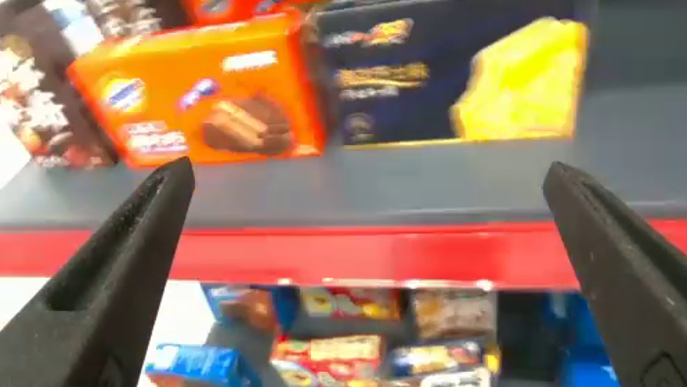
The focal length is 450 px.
Which of the spot at pixel x=625, y=10 and the spot at pixel x=40, y=87 is the camera farther from?
The spot at pixel x=625, y=10, it's more distant.

Which of the orange box at x=209, y=91 and the spot at pixel x=116, y=174 is the camera farther from?
The spot at pixel x=116, y=174, it's more distant.

Which of the spot at pixel x=230, y=369 and the spot at pixel x=275, y=100 is the camera farther from?
The spot at pixel x=230, y=369, it's more distant.

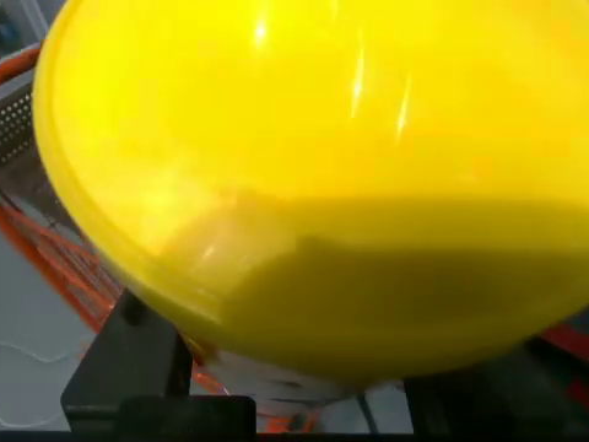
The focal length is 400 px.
Which of the spot at pixel x=26, y=62 and the spot at pixel x=43, y=339 is the camera farther from?
The spot at pixel x=43, y=339, it's more distant.

Which of the spot at pixel x=57, y=368 and the spot at pixel x=11, y=264 is the camera farther from?
The spot at pixel x=11, y=264, it's more distant.

Which of the spot at pixel x=22, y=30 and the spot at pixel x=39, y=384 is the camera farther from?
The spot at pixel x=22, y=30, it's more distant.

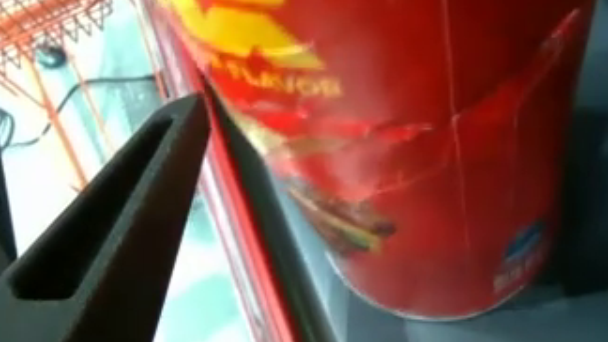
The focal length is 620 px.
Which of the can at x=408, y=42 and the spot at pixel x=376, y=303 is the camera farther from?
The spot at pixel x=376, y=303, it's more distant.

Which of the spot at pixel x=565, y=303 and the spot at pixel x=368, y=224 is the camera farther from?
The spot at pixel x=565, y=303, it's more distant.

Which of the spot at pixel x=597, y=139 and the spot at pixel x=162, y=183 is the camera farther from?
The spot at pixel x=597, y=139, it's more distant.

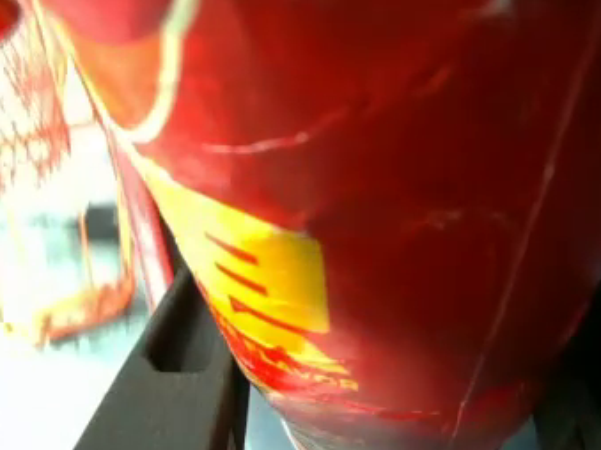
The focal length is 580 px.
Which of the spot at pixel x=334, y=325 and the spot at pixel x=64, y=261 is the camera farther from?
The spot at pixel x=64, y=261, it's more distant.

Which of the spot at pixel x=32, y=270 and the spot at pixel x=500, y=388 is the camera farther from?
The spot at pixel x=32, y=270, it's more distant.

Which of the spot at pixel x=13, y=385 and the spot at pixel x=280, y=374 is the camera farther from?
The spot at pixel x=13, y=385, it's more distant.

